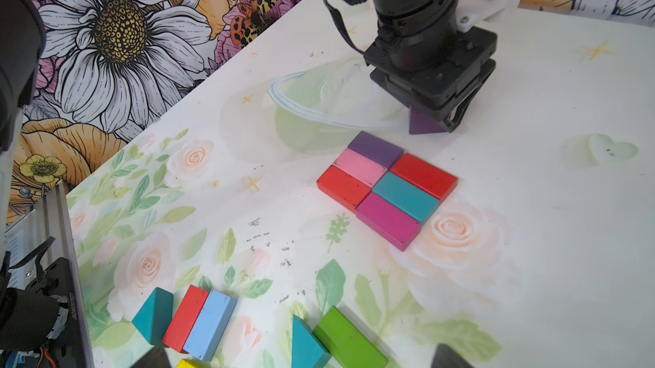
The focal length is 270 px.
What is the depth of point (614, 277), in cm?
20.3
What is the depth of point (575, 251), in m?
0.218
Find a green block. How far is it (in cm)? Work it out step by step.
Location: (352, 349)
Edge pixels: (337, 360), (363, 335)
Size in the image = √((363 − 337)² + (360 − 335)²) = 36 px
True size ≈ 2.9 cm
Depth = focal length × true size / size in the image = 270 × 2.9 / 36 = 21.8 cm
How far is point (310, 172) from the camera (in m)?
0.345
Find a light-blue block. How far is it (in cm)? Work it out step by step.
Location: (201, 344)
Edge pixels: (196, 319), (223, 332)
Size in the image = √((223 − 196)² + (332 − 319)²) = 30 px
True size ≈ 3.1 cm
Depth = focal length × true size / size in the image = 270 × 3.1 / 30 = 27.9 cm
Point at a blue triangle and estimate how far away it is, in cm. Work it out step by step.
Location: (151, 321)
Edge pixels: (140, 309), (170, 322)
Size in the image = √((170 − 140)² + (322 − 309)²) = 33 px
True size ≈ 3.4 cm
Depth = focal length × true size / size in the image = 270 × 3.4 / 33 = 27.8 cm
